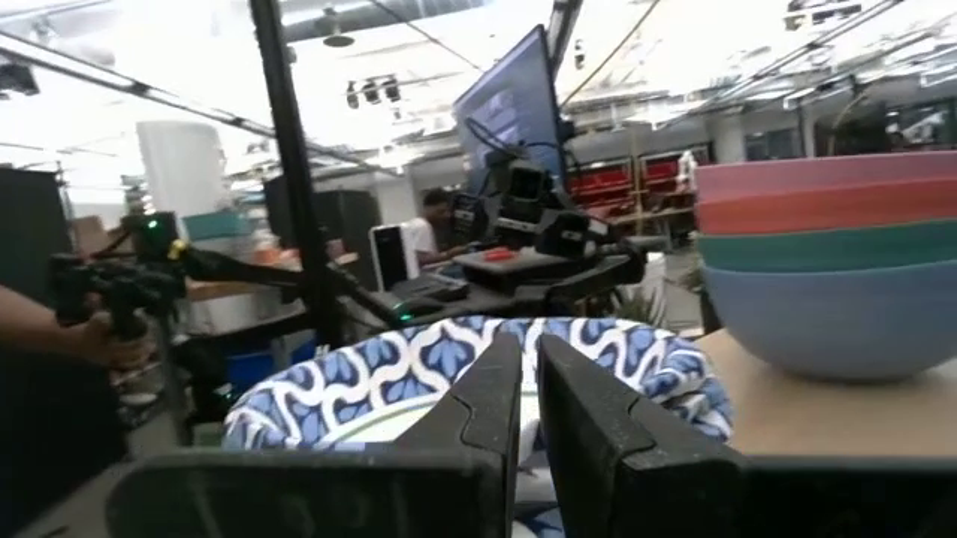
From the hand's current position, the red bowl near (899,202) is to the right.
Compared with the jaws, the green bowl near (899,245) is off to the right.
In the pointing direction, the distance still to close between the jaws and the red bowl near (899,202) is 12 centimetres.
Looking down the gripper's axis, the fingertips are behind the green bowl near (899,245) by 12 centimetres.
